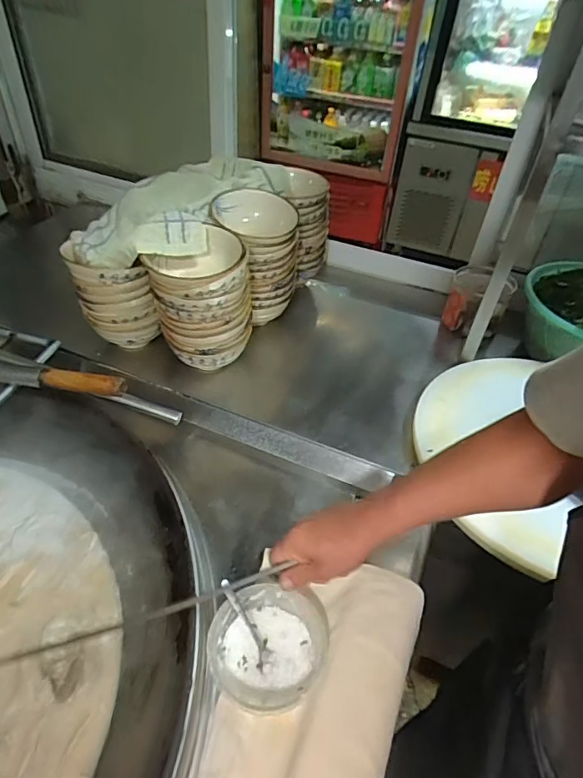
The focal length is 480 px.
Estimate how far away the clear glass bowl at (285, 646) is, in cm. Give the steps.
Opposite edges: (270, 581), (270, 712)
Real span ≈ 16.4 cm
Span in pixels = 712 − 581 = 131 px
Depth = focal length × real span / span in pixels = 480 × 16.4 / 131 = 60.1 cm
